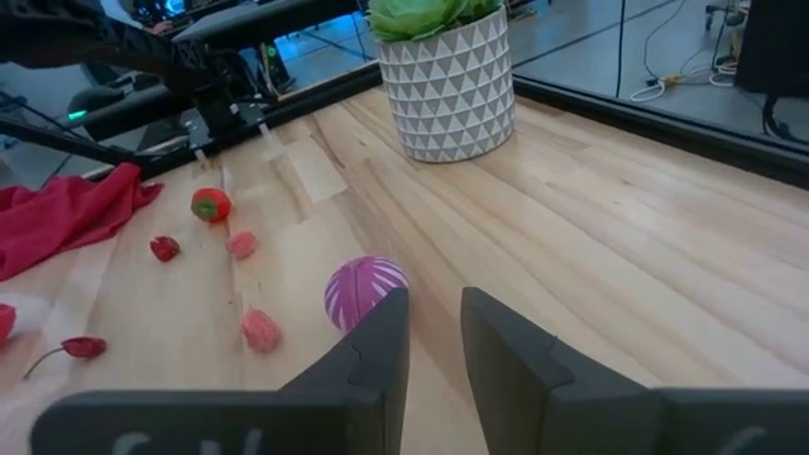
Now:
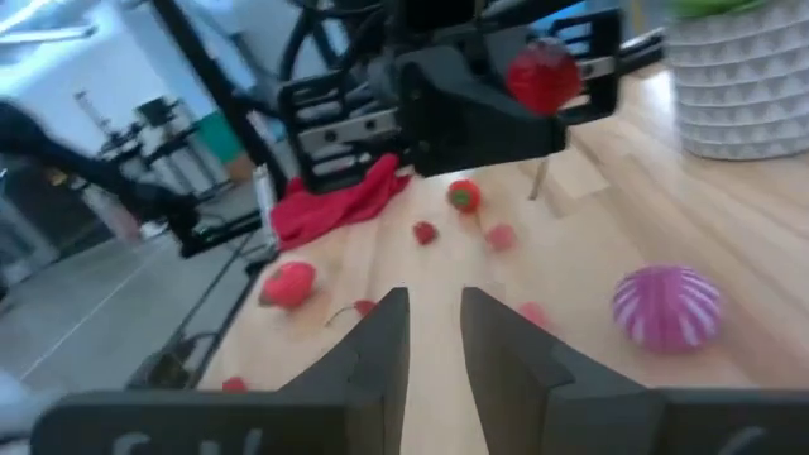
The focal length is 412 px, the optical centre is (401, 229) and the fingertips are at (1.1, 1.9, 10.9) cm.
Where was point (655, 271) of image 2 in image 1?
[354, 262]
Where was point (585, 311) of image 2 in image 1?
[311, 309]
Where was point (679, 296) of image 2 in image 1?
[371, 283]
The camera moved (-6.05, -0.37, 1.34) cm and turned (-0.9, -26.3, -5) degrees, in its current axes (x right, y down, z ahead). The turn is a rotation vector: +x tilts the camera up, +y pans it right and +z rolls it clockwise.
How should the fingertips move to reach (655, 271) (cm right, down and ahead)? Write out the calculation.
Same point in image 1: (354, 262)
Lens distortion: small
With the camera's turn undone = (354, 262) rotated by (0.9, 26.3, 5) degrees = (546, 261)
Shift in x = 546 - 655 = -109 px
Pixels from centre = 546 - 401 = 145 px
Depth = (focal length · move right - pixels from centre · move ahead) / shift = (412 · (-6.05) - 145 · 1.34) / (-109) = (-2492.6 - 194.3) / (-109) = -2686.9 / (-109) = 24.7 cm
Right of the camera ≈ 15.5 cm
Down from the camera ≈ 2.5 cm
Offset = (right, down, depth) - fingertips = (15.5, 2.5, 24.7) - (1.1, 1.9, 10.9) = (14.4, 0.6, 13.8) cm
Between the fingers? no
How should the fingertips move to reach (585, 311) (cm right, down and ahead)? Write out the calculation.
Same point in image 1: (311, 309)
Lens distortion: small
With the camera's turn undone = (311, 309) rotated by (0.9, 26.3, 5) degrees = (497, 303)
Shift in x = 497 - 585 = -88 px
Pixels from centre = 497 - 401 = 96 px
Depth = (focal length · move right - pixels from centre · move ahead) / shift = (412 · (-6.05) - 96 · 1.34) / (-88) = (-2492.6 - 128.64) / (-88) = -2621.24 / (-88) = 29.8 cm
Right of the camera ≈ 13.5 cm
Down from the camera ≈ 6.0 cm
Offset = (right, down, depth) - fingertips = (13.5, 6.0, 29.8) - (1.1, 1.9, 10.9) = (12.4, 4.1, 18.9) cm
Between the fingers? no
